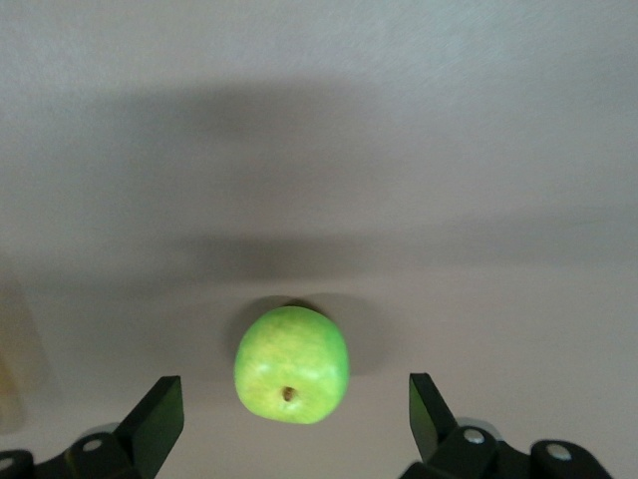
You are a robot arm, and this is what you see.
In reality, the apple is 7.8 cm wide.
